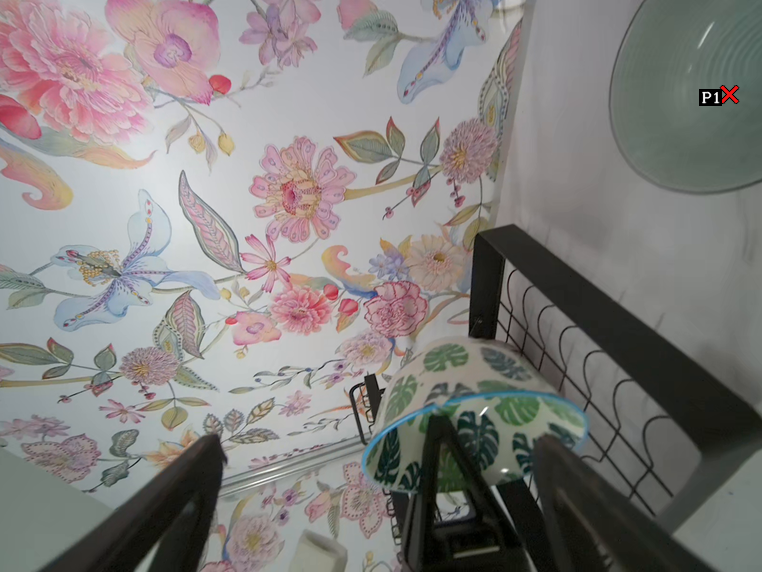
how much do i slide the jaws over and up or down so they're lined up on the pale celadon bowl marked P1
right by 211 millimeters / up by 90 millimeters
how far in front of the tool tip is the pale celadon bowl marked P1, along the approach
146 millimeters
